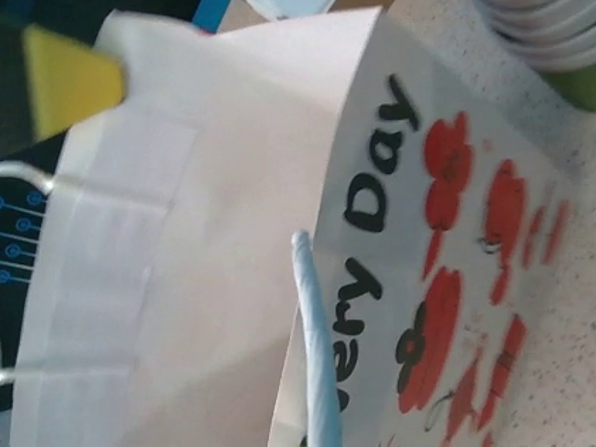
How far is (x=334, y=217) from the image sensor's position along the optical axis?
0.148m

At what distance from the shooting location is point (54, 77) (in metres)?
0.186

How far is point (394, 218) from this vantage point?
0.171m

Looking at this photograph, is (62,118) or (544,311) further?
(544,311)

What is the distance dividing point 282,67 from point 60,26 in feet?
1.798

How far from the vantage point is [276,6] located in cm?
52.6

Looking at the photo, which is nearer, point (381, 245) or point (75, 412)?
point (381, 245)

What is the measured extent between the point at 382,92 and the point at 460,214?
7.3 centimetres

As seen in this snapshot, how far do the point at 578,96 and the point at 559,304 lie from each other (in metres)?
0.131

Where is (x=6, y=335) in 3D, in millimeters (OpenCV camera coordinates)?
(-389, 151, 738)

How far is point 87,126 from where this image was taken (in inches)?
8.68

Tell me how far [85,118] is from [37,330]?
0.097 meters

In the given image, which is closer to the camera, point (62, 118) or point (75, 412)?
point (62, 118)

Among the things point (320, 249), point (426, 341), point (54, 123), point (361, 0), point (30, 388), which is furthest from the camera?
point (361, 0)

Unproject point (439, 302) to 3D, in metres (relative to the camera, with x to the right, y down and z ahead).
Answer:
(0.055, 0.030, 0.211)

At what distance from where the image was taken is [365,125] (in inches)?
5.99

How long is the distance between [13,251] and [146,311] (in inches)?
21.01

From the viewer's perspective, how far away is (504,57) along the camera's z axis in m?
0.428

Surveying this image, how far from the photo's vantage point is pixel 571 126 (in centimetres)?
38.1

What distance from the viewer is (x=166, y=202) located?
0.793ft

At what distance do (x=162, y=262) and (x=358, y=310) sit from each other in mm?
118

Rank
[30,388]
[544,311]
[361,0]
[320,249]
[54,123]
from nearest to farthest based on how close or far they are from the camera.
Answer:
[320,249] < [54,123] < [30,388] < [544,311] < [361,0]

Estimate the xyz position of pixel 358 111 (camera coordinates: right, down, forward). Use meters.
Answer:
(0.016, -0.030, 0.149)
